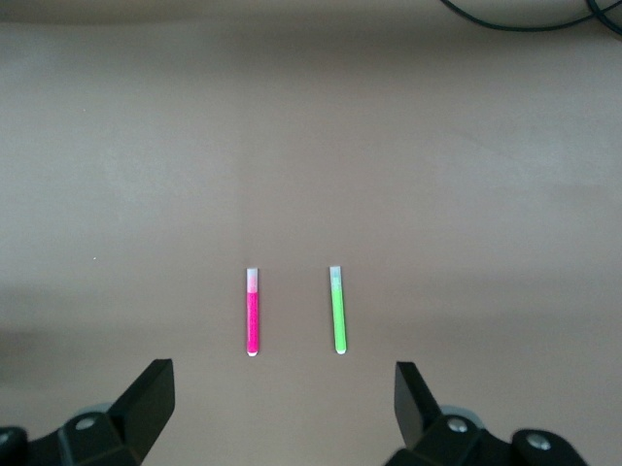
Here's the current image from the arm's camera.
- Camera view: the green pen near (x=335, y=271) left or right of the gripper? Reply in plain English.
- I'd say right.
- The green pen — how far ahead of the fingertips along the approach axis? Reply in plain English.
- 0.397 m more.
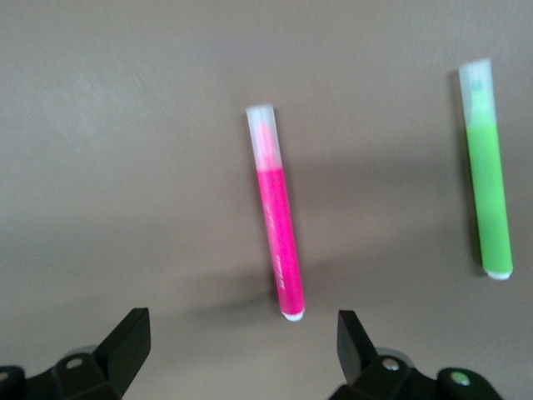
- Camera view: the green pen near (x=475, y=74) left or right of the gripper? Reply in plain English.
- I'd say right.
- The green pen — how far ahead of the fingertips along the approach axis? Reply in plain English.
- 0.032 m more.
